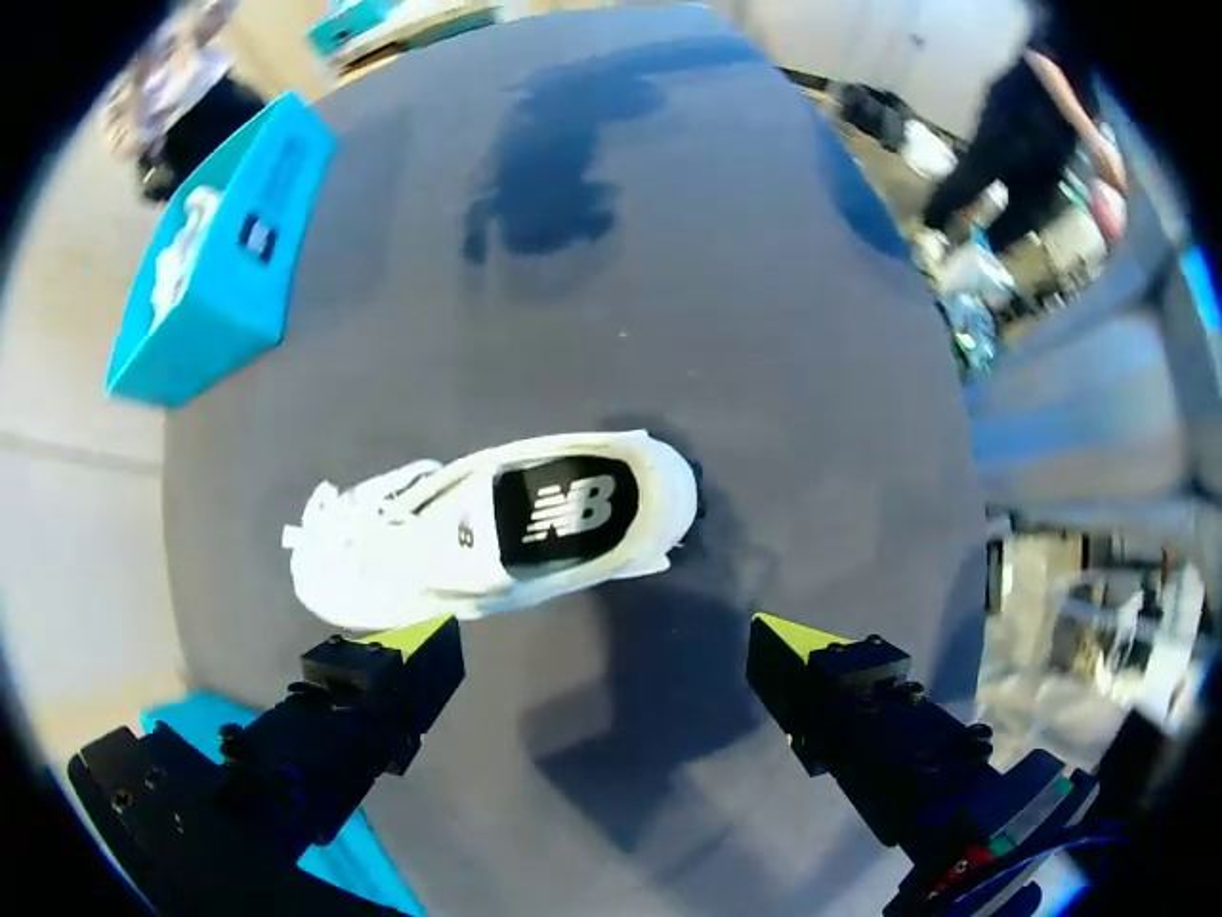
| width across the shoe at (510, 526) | 7.6 cm. |
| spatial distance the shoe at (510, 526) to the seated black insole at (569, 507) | 3.7 cm. |
